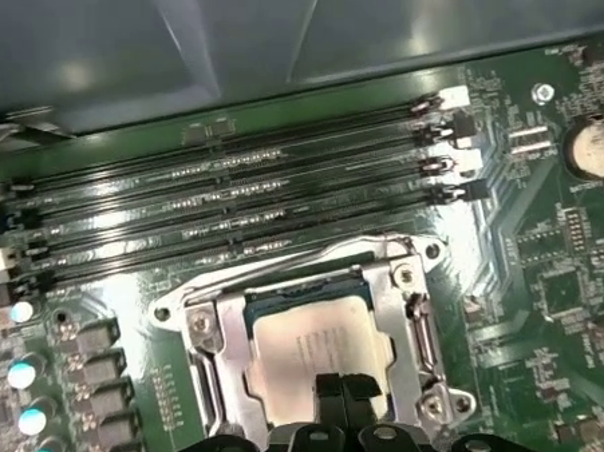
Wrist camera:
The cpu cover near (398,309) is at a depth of 0.180 meters.
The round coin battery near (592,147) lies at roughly 0.184 meters from the camera.
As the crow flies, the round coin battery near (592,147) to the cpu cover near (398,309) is 0.090 meters.
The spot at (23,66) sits 0.109 meters from the camera.
